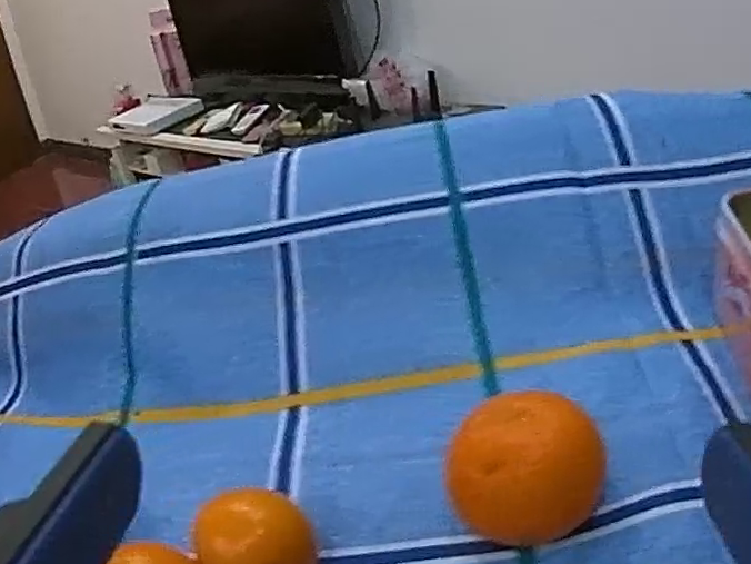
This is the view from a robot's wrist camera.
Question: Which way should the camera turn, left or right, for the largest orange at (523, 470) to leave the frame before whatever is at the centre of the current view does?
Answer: left

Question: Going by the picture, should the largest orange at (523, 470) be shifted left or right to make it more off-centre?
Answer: right

